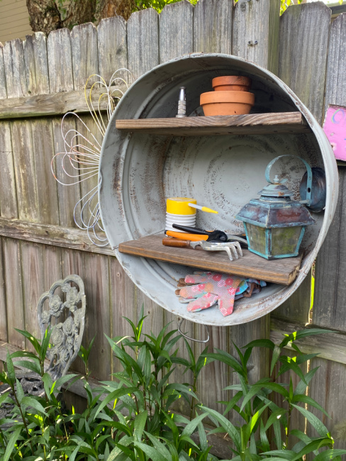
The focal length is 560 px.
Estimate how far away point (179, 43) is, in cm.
160.4
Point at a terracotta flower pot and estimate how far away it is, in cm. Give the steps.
Pixel: (226, 103)
Opposite edges: (201, 103), (254, 101)
Apparent size = sqrt((254 - 201)**2 + (103 - 101)**2) = 53 px
Actual size ~ 12.7 cm
Depth = focal length * actual size / apparent size = 560 * 12.7 / 53 = 134.2 cm
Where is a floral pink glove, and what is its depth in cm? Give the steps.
Pixel: (210, 291)
Opposite edges: (179, 293), (236, 290)
Apparent size = sqrt((236 - 179)**2 + (293 - 290)**2) = 57 px
Actual size ~ 14.6 cm
Depth = focal length * actual size / apparent size = 560 * 14.6 / 57 = 143.4 cm
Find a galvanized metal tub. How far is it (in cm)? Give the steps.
Pixel: (203, 174)
Opposite edges: (177, 315), (224, 55)
Apparent size = sqrt((224 - 177)**2 + (315 - 55)**2) = 264 px
Actual size ~ 71.6 cm
Depth = focal length * actual size / apparent size = 560 * 71.6 / 264 = 151.9 cm
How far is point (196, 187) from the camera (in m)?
1.598
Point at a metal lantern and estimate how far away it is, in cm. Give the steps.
Pixel: (281, 215)
Opposite edges: (254, 252), (318, 168)
Apparent size = sqrt((318 - 254)**2 + (252 - 168)**2) = 106 px
Actual size ~ 25.0 cm
Depth = focal length * actual size / apparent size = 560 * 25.0 / 106 = 132.1 cm
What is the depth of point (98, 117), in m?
1.810
